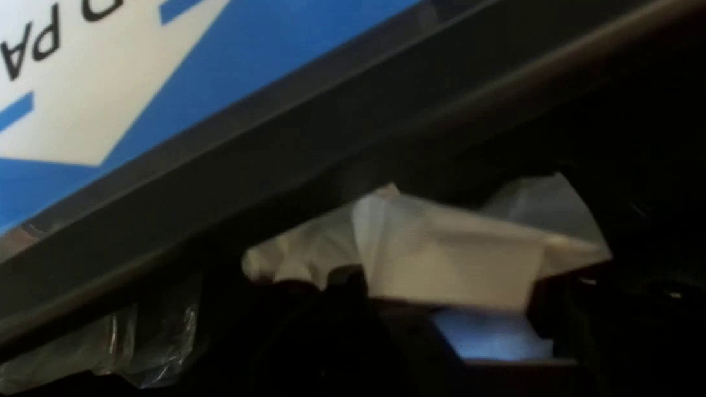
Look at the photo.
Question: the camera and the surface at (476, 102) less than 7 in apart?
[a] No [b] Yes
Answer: b

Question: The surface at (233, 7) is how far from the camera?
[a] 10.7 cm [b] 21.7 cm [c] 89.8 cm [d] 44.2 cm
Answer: a

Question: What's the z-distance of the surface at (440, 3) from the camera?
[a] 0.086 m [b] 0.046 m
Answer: a

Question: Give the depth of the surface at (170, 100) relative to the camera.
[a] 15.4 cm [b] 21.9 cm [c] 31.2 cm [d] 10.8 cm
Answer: d

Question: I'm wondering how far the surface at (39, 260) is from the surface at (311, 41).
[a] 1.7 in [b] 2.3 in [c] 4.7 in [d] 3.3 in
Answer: d

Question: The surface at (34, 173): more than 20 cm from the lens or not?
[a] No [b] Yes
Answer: a

